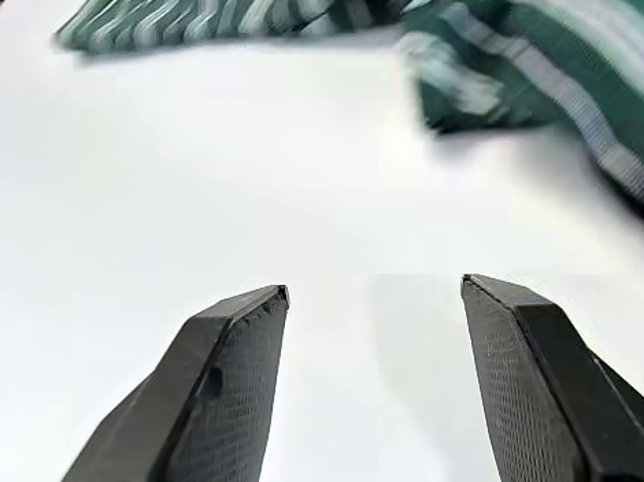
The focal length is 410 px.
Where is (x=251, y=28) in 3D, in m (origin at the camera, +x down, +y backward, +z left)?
(-0.119, -0.247, 0.039)

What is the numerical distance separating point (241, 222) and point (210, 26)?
0.15 metres

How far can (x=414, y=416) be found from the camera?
12.0 cm

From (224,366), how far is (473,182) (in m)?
0.11

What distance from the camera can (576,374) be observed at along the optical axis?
5.7 centimetres

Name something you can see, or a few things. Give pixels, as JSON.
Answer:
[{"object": "sleeve", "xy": [610, 74]}]

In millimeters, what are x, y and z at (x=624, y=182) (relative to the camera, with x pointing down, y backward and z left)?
(-17, -116, -88)

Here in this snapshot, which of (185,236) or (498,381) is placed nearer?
(498,381)

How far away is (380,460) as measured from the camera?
12.0cm

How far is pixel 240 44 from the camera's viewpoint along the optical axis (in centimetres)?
25.4

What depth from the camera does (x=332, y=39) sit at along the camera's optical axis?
0.21 meters

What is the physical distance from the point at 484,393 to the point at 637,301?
0.06 meters

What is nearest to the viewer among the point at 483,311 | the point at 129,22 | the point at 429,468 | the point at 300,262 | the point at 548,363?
the point at 548,363

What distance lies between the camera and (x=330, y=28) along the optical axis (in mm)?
216

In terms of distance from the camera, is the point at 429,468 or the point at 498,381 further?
the point at 429,468

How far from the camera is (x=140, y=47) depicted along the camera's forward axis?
0.31m

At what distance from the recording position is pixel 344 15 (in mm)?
210

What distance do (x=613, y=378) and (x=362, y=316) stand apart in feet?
0.29
